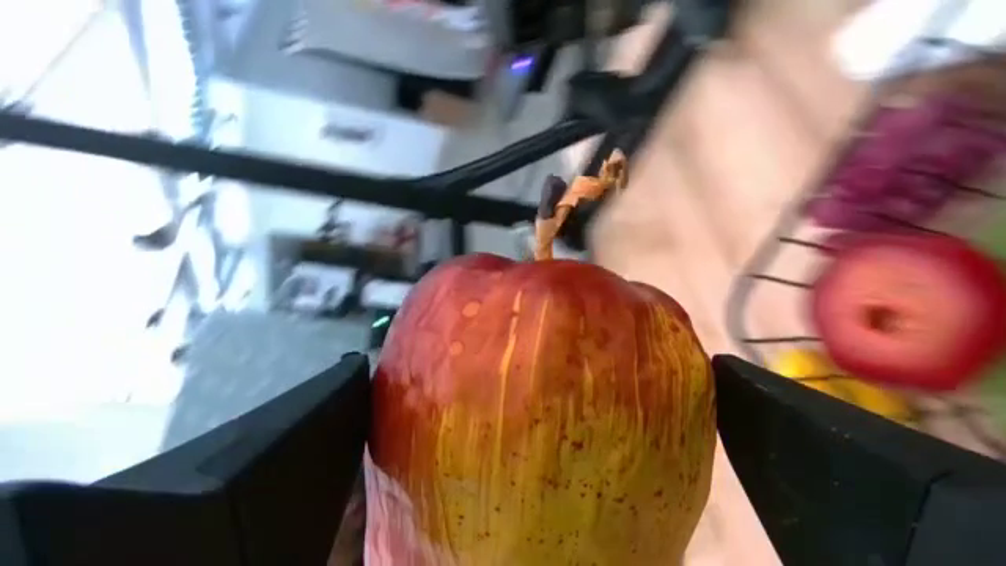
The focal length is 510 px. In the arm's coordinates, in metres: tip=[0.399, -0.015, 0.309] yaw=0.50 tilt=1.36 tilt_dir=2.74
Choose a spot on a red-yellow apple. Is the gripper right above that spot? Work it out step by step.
Red-yellow apple: pixel (535, 411)
Spot straight below the gripper: (549, 372)
Error right in the picture ≈ 0.020 m (measured in the arm's xy plane; from this camera angle, the point appears left of the landing spot)
Error up in the picture ≈ -0.015 m
Picture right, in the arm's axes = (cos(yaw), sin(yaw)) = (cos(0.50), sin(0.50)) = (0.878, 0.479)
Picture up, in the arm's axes = (-sin(yaw), cos(yaw)) = (-0.479, 0.878)
Move = error right × picture right + error up × picture up = 0.020 × (0.878, 0.479) + (-0.015) × (-0.479, 0.878) = (0.025, -0.004) m
New position = tip + move = (0.399, -0.015) + (0.025, -0.004) = (0.424, -0.019) m
Distance to move = √(0.025² + (-0.004)²) = 0.025 m
Lined up (within 0.02 m)? 0.025 ≥ 0.02, so no
